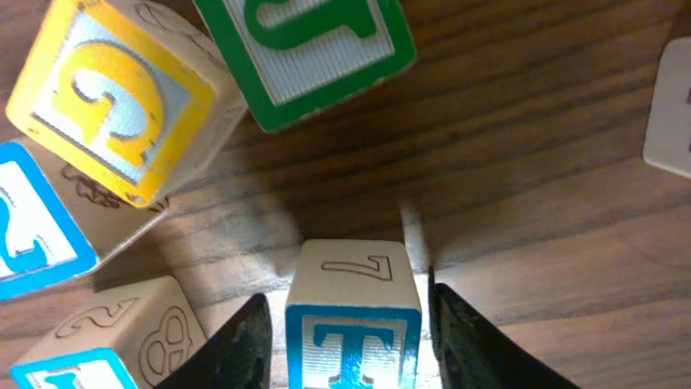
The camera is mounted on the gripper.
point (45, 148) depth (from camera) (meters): 0.07
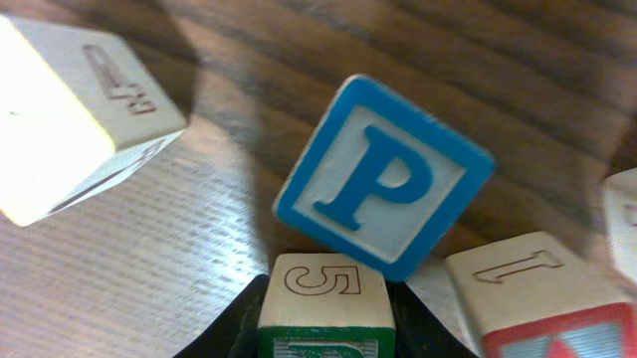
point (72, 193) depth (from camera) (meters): 0.07
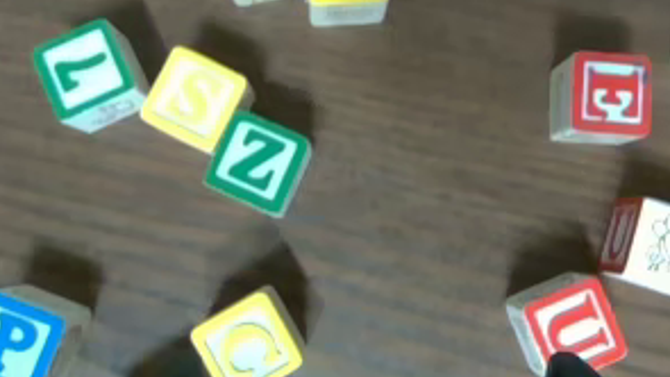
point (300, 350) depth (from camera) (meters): 0.26
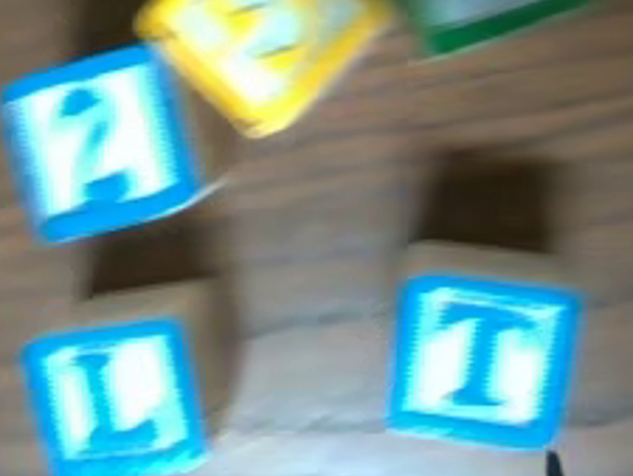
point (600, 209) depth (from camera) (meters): 0.19
